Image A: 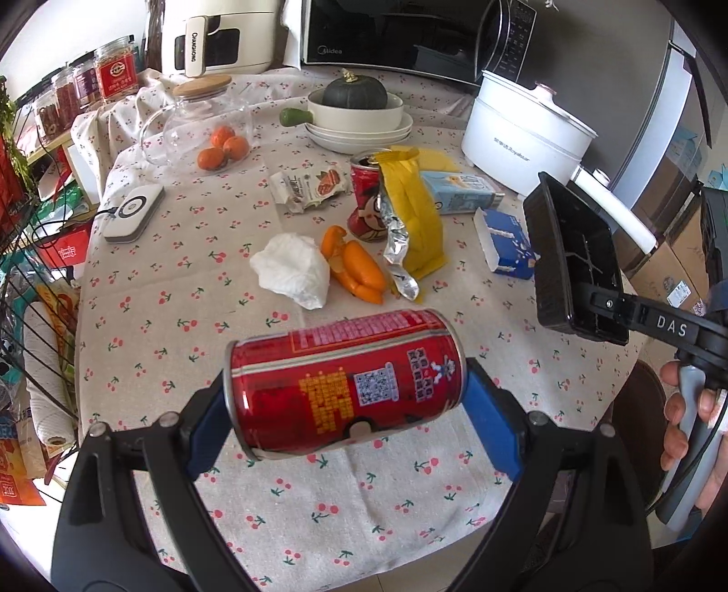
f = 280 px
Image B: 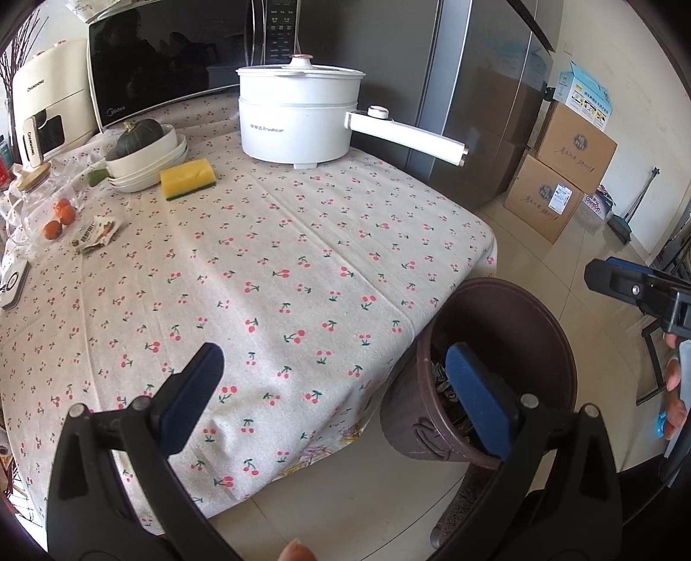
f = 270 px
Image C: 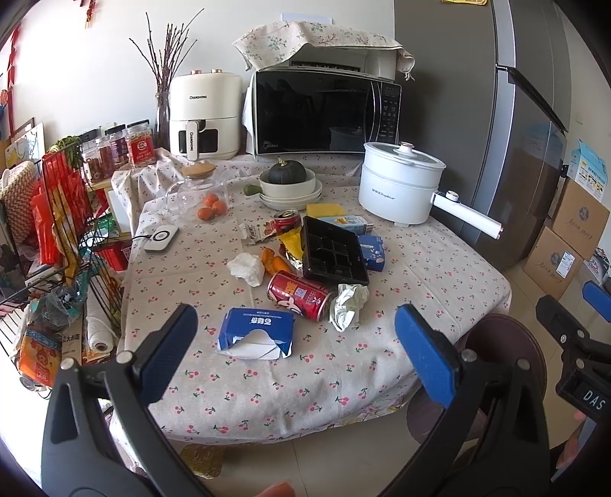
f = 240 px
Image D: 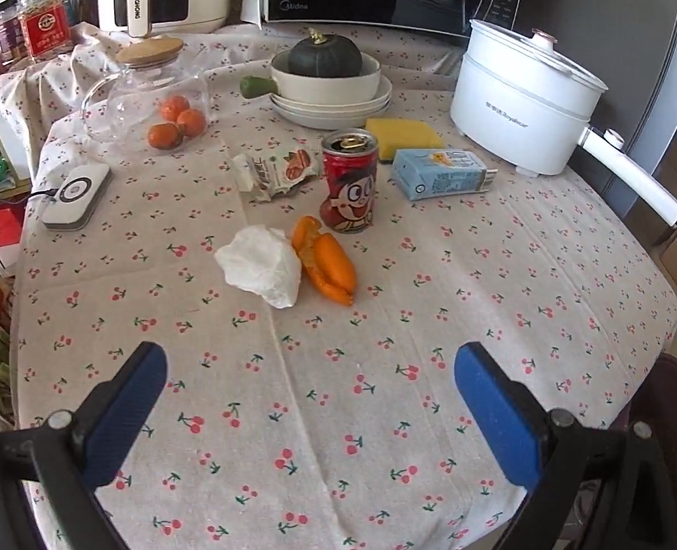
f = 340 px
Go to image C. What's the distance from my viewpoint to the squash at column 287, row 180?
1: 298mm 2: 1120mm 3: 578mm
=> 3
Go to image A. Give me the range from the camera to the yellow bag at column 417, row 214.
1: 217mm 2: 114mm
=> 1
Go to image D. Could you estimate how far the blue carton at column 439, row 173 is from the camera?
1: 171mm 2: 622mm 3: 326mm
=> 3
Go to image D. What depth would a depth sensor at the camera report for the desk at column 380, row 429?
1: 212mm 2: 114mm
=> 1
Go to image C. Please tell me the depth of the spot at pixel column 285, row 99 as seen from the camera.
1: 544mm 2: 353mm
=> 1
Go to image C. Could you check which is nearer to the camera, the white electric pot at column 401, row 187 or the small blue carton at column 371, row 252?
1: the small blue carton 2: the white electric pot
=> 1
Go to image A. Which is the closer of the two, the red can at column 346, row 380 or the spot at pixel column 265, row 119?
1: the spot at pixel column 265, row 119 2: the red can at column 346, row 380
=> 2
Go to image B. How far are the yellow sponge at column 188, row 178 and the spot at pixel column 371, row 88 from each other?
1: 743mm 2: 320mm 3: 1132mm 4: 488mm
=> 4
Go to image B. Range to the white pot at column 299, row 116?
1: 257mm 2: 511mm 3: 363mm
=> 3
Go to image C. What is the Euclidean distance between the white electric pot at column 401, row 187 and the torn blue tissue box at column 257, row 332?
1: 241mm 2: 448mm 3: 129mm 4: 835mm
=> 2
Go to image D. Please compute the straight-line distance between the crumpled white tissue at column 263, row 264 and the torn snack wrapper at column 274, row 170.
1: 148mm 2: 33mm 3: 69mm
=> 1
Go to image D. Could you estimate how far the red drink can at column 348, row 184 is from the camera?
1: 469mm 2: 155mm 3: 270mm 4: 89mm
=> 3
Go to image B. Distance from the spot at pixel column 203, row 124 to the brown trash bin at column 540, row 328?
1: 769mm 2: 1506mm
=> 1
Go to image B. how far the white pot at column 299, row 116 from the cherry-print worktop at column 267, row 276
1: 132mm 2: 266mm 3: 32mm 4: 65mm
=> 2
